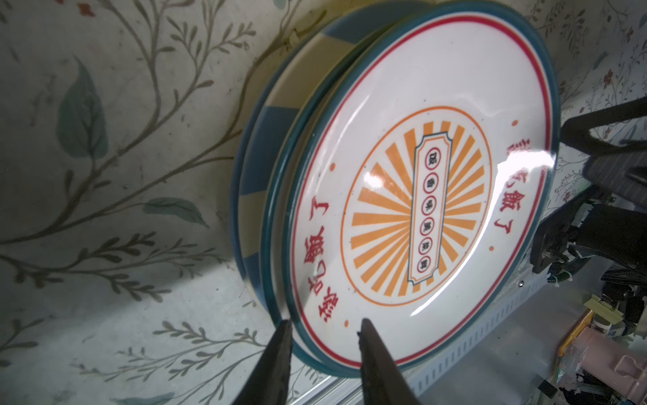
* **sensor-to-blue-white striped plate @ <266, 140> distance:** 3.8 inches.
* **sensor-to-spot at <564, 38> distance:** 7.9 inches.
* **sensor-to-spot at <118, 125> distance:** 3.5 inches.
* **sensor-to-spot at <198, 208> distance:** 4.3 inches.
